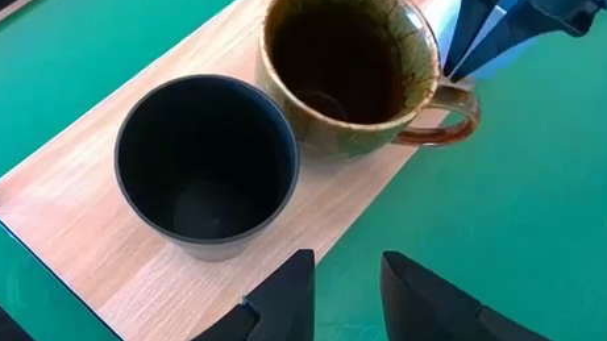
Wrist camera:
Is the surface at [395, 156] located more distant from the camera compared to the surface at [577, 154]? Write 1 for yes and 0 for no.
Answer: 0
How much more remote from the camera is the surface at [381, 87] than the surface at [450, 37] (centimetres)?
Answer: 5.3 centimetres
Looking at this photo, would you say the surface at [331, 121] is nearer to the camera than the surface at [138, 295]? Write 1 for yes and 0 for no.
Answer: 1
What is the true 3D distance from the surface at [577, 154] to the surface at [450, 37] (centimetres)?
Answer: 28.6 centimetres
Determine whether the surface at [578, 295] is located at a distance greater than 30 centimetres from the camera. Write 1 for yes and 0 for no.
Answer: 1
